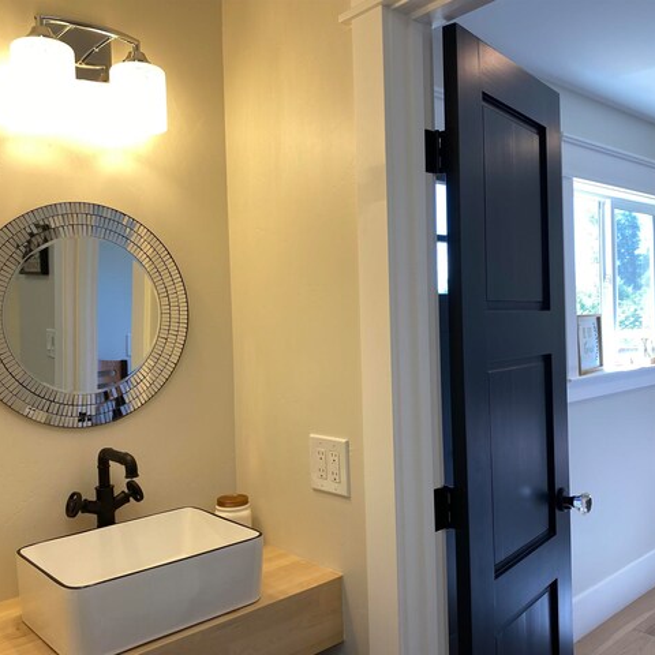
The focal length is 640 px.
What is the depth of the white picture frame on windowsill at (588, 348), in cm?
293.6
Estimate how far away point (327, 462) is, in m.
1.41
